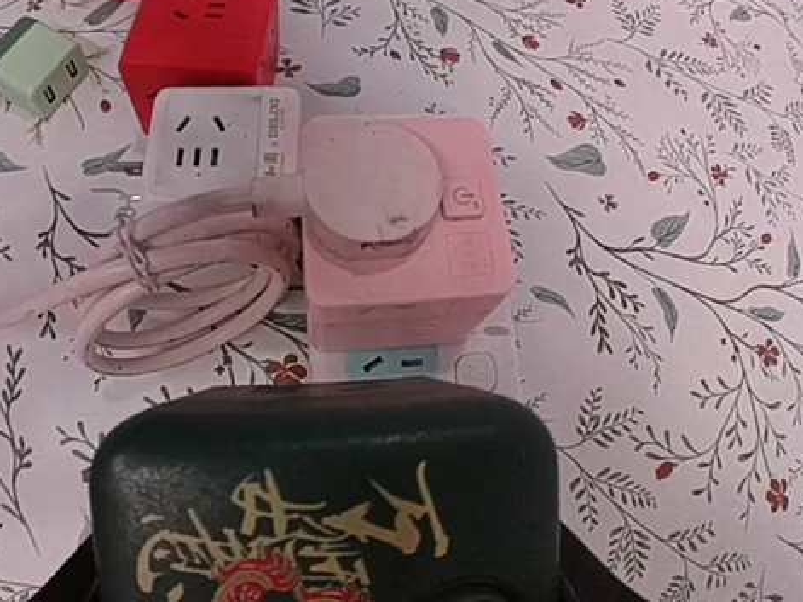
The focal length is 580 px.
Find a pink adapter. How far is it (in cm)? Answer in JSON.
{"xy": [406, 241], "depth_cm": 14.8}
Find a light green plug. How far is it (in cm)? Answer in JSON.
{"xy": [34, 67], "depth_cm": 25.9}
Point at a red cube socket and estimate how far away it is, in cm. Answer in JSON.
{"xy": [205, 31], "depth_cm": 22.7}
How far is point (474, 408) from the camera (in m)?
0.062
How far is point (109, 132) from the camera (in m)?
0.275
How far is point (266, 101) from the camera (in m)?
0.216
